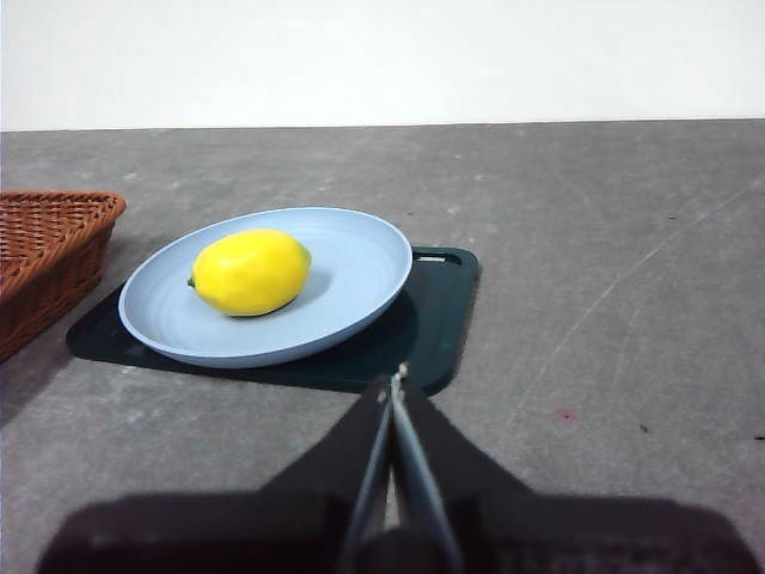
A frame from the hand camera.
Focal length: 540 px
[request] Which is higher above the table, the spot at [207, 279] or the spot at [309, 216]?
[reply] spot at [207, 279]
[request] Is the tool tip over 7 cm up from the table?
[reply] Yes
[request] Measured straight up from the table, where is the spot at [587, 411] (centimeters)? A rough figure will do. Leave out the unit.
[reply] 0
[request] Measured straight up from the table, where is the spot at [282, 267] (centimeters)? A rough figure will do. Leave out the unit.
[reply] 5
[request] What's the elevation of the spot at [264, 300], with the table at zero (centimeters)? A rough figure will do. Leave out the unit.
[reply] 3
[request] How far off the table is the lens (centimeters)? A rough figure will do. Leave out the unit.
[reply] 22
